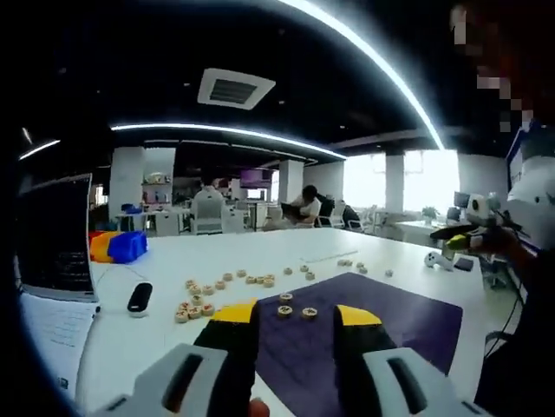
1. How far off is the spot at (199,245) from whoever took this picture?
0.74 metres.
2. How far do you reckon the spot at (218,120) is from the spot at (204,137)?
Looks like 1.34 metres.
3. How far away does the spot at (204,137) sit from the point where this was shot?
4.16 metres or so.
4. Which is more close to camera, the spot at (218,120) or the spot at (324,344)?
The spot at (324,344) sits closer.
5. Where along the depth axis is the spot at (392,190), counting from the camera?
About 4.55 metres from the camera.
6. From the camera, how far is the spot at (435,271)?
Close to 0.49 metres.
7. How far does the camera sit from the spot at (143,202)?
It's about 2.65 metres away.
